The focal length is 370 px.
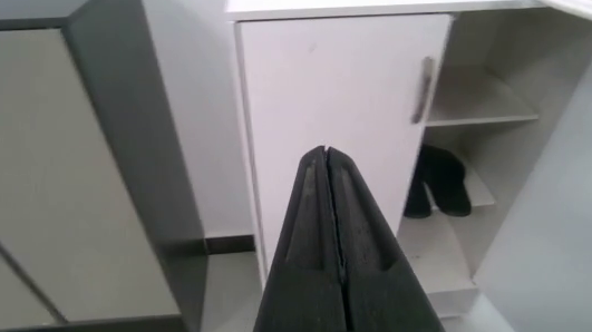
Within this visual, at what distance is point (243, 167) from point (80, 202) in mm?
413

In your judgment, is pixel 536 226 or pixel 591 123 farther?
pixel 536 226

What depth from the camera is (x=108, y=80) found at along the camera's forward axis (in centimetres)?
49.6

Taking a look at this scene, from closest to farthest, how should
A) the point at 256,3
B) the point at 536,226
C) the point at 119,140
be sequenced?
the point at 256,3 → the point at 119,140 → the point at 536,226

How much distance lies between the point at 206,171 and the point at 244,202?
0.14 meters

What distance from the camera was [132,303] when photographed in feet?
2.51

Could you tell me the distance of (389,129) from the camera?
0.53 meters

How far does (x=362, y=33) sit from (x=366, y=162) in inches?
7.78

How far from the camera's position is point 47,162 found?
20.16 inches

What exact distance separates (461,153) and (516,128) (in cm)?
20.6

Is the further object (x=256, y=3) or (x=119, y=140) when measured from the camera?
(x=119, y=140)

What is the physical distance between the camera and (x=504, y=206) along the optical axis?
28.90 inches

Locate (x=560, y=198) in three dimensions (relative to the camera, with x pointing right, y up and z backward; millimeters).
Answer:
(450, -56, -624)

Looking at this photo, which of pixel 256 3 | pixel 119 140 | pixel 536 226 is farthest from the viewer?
pixel 536 226

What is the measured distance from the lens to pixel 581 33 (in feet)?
1.75

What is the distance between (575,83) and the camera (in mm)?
541

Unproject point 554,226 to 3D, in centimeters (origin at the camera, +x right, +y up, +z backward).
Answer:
(46.2, -10.9, -65.3)

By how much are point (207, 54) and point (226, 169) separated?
0.30 metres

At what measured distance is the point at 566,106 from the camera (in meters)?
0.56

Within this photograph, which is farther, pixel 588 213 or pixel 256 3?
pixel 588 213

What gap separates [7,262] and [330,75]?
65.9 centimetres

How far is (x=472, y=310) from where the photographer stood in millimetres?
973

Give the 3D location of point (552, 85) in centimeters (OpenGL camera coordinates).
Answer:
(41.3, 13.0, -59.4)
